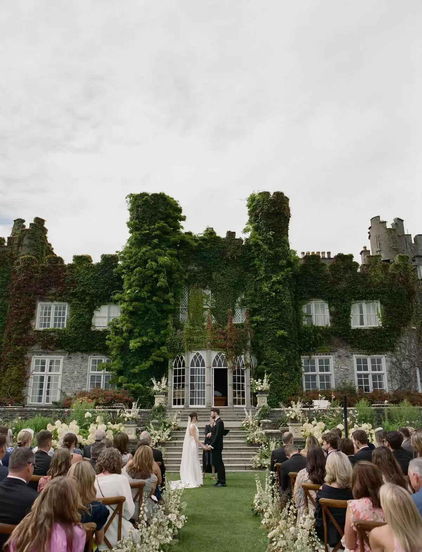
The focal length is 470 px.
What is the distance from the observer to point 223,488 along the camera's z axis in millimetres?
11570

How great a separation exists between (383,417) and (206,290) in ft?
34.8

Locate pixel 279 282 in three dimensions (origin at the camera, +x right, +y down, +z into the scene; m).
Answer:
(3.47, 0.35, 23.45)

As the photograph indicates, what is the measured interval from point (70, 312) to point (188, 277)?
21.2ft

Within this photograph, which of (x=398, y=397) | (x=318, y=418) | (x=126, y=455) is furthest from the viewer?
(x=398, y=397)

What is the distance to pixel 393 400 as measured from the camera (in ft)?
69.8

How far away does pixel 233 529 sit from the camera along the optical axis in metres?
7.89

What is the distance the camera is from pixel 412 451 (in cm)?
689

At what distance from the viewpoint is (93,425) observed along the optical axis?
11961 millimetres

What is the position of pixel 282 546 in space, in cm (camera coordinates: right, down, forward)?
(93, 350, 602)

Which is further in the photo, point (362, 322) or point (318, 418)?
point (362, 322)

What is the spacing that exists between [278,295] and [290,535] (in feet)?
57.5

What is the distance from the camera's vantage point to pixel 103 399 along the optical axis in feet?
65.4

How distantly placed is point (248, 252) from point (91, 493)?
20.6 m

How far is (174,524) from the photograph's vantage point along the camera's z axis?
7375mm

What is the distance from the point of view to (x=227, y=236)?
2483cm

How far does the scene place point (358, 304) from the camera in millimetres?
24672

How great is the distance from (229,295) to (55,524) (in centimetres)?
2050

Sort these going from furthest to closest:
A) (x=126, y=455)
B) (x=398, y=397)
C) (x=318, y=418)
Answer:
(x=398, y=397) > (x=318, y=418) > (x=126, y=455)

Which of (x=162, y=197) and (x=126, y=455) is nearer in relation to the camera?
(x=126, y=455)

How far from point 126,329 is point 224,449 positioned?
8541 mm

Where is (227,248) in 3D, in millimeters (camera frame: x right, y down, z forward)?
(848, -1482, 24656)

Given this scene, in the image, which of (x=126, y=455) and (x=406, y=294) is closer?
(x=126, y=455)
